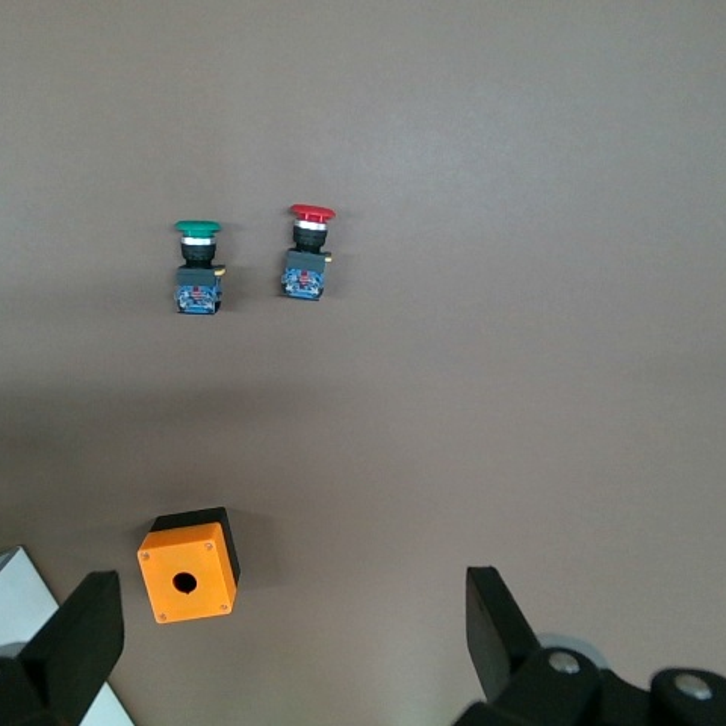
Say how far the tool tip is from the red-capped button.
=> 37.9 centimetres from the fingertips.
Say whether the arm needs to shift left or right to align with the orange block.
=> Easy: left.
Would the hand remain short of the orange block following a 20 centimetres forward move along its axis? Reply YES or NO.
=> YES
